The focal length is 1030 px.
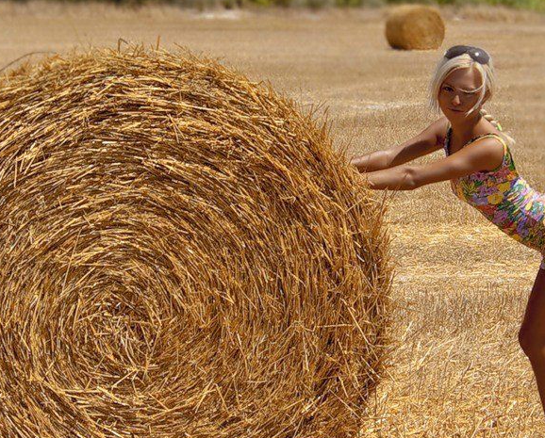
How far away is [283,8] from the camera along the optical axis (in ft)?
126

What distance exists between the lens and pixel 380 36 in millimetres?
13626

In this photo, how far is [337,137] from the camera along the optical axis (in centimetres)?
661

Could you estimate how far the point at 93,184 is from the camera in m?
3.92

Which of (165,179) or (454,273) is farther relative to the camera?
(454,273)

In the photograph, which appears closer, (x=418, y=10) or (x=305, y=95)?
(x=305, y=95)

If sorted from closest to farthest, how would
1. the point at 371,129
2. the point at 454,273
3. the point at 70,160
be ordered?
the point at 70,160, the point at 371,129, the point at 454,273

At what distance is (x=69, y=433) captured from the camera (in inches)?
158

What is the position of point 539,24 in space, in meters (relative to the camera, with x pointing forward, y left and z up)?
(29.00, -7.57, 5.53)

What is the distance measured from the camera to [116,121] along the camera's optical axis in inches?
154

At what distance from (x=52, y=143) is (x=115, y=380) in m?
0.98

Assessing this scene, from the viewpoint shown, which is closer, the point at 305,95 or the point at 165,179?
the point at 165,179

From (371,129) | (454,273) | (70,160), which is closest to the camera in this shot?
(70,160)

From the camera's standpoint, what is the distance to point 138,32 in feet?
33.1

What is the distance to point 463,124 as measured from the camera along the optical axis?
427 centimetres

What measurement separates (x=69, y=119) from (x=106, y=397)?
1.11 m

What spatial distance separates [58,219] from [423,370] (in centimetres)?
286

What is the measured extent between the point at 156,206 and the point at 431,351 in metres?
2.86

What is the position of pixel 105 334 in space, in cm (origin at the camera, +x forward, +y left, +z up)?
(406, 66, -46)

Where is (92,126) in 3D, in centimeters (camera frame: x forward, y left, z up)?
(387, 68, 35)

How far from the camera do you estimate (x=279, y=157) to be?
4.02m

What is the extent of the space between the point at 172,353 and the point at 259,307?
1.30 ft

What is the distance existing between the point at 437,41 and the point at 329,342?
3.98m
